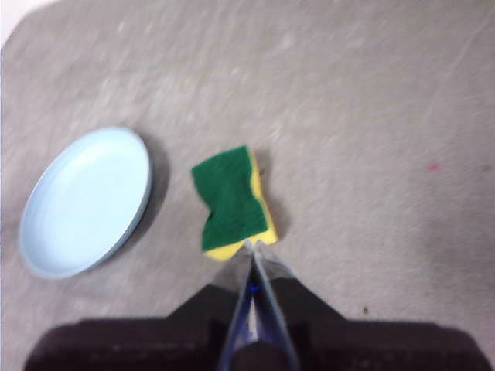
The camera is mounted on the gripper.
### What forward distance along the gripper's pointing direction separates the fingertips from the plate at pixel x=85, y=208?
About 30.5cm.

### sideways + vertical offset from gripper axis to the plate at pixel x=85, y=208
You'd move 21.6cm left and 12.0cm down.

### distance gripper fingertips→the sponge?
About 21.7cm from the sponge.

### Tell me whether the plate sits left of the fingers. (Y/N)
Y

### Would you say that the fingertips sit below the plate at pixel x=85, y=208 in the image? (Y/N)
Y.

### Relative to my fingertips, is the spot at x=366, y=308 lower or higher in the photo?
In the photo, the spot at x=366, y=308 appears lower than the fingertips.

